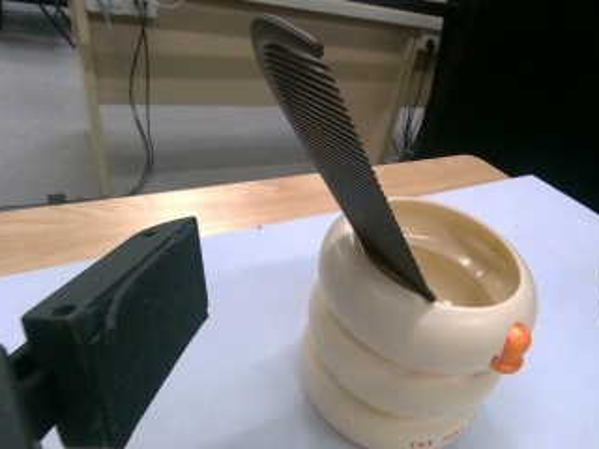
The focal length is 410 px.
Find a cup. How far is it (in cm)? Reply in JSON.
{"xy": [407, 356], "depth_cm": 16.0}
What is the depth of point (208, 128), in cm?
205.1
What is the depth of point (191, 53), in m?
1.306
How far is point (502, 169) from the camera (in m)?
1.377
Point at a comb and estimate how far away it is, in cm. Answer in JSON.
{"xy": [287, 51], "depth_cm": 9.4}
